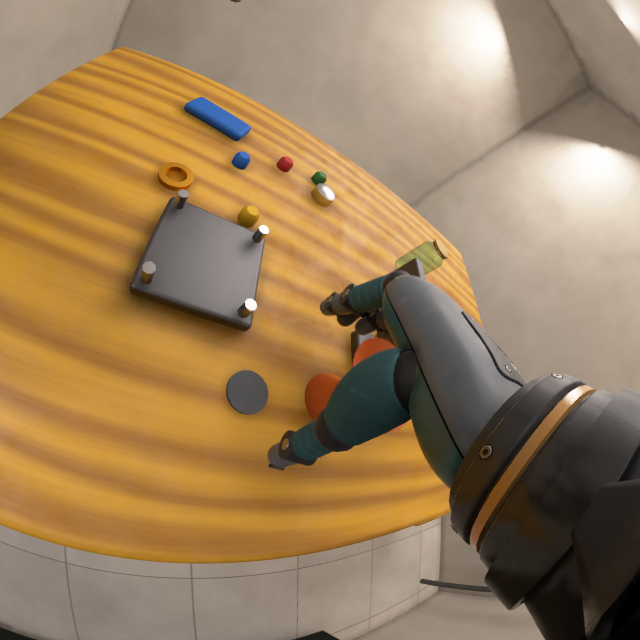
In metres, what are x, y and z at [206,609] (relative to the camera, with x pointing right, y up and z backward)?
(-0.411, -1.048, -0.605)

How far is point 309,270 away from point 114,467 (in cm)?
35.5

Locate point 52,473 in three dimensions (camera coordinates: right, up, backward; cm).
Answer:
(-22.3, -12.8, -14.1)

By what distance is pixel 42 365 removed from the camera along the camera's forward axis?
16.8cm

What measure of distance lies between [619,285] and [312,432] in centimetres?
197.2

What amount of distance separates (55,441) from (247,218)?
34.2cm

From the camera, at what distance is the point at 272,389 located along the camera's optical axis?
0.31m

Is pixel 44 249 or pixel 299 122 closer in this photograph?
pixel 44 249

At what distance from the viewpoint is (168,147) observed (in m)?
0.34

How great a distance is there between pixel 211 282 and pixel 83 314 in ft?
0.46

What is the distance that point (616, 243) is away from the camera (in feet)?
3.44

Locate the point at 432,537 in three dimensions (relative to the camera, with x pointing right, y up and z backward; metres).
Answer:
(0.732, -1.416, -1.404)

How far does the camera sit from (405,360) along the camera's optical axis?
0.10 metres

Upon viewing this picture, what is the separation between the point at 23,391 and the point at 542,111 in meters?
3.21

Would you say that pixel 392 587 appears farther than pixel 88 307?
Yes

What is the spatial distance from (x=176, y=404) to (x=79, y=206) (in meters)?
0.25

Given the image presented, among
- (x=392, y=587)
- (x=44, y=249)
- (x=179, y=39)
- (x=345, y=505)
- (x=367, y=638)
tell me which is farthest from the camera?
(x=179, y=39)

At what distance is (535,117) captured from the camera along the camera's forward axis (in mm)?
1589

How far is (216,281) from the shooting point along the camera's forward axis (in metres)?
0.30

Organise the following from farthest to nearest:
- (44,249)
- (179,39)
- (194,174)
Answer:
(179,39)
(194,174)
(44,249)

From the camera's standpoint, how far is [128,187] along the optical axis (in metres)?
0.28

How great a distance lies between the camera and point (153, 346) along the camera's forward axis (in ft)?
0.81

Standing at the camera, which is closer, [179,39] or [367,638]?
[367,638]
